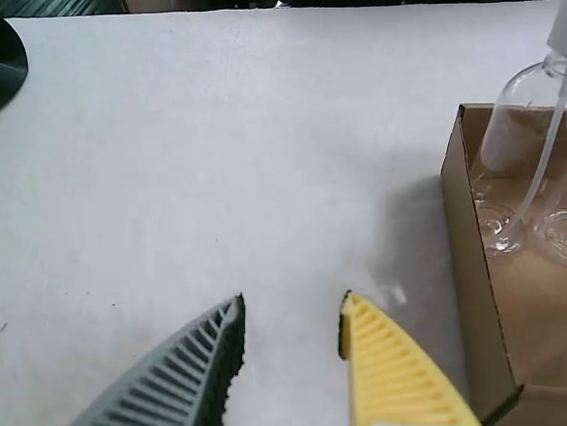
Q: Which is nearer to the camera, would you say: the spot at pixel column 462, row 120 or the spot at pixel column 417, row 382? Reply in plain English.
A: Looks like the spot at pixel column 417, row 382.
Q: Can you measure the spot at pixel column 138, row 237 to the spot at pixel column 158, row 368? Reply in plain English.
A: It's about 173 millimeters.
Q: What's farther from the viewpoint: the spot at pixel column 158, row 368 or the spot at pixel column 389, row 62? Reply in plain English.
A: That would be the spot at pixel column 389, row 62.
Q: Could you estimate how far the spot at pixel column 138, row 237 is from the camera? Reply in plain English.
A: It's 254 millimeters away.
